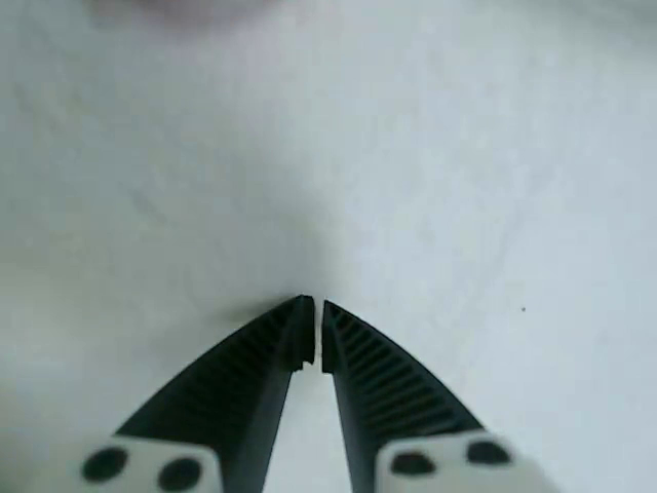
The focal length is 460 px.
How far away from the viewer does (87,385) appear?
0.12m

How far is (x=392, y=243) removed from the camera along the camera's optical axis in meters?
0.12

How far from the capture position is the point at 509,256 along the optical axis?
0.13m

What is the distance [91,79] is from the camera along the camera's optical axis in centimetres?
10.7

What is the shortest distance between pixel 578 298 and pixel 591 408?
0.122 feet

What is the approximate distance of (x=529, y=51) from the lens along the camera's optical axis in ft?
0.40

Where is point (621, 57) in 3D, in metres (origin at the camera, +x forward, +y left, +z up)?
(0.125, -0.076, 0.051)

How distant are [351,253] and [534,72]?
0.221 feet

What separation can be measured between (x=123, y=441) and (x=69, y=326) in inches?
2.10

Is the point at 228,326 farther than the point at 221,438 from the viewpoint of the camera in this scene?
Yes

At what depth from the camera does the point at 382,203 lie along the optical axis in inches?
4.80

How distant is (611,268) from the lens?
13.6 cm

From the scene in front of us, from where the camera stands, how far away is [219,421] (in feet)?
0.28

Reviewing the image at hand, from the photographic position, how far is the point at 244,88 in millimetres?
112

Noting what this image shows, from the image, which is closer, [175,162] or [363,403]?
[363,403]

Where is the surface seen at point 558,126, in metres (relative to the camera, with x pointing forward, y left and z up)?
(0.126, -0.060, 0.032)

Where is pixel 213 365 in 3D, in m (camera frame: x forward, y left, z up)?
(0.100, 0.027, -0.026)

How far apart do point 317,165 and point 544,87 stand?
6.4 cm

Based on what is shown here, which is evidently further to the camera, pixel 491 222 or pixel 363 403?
pixel 491 222

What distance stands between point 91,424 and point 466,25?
0.464 ft
